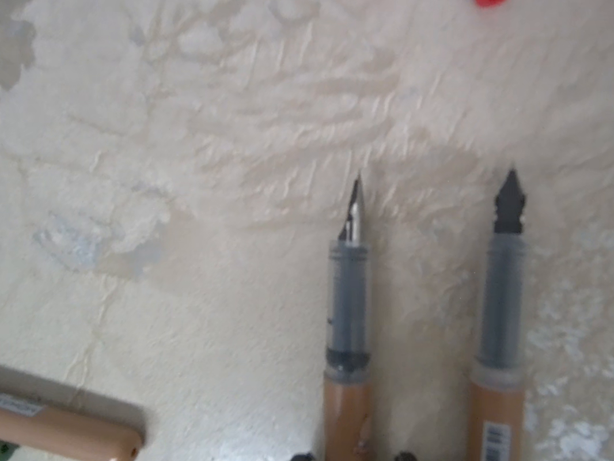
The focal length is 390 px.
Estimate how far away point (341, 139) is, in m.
0.098
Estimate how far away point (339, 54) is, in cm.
9.7
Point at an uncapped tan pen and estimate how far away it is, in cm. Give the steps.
Pixel: (347, 428)
Endpoints: (323, 394), (371, 395)
Apparent span = √((371 - 323)² + (395 - 394)²) = 48 px
Actual span ≈ 1.1 cm
Depth = focal length · actual span / apparent span = 390 · 1.1 / 48 = 8.9 cm
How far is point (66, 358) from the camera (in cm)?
11.6
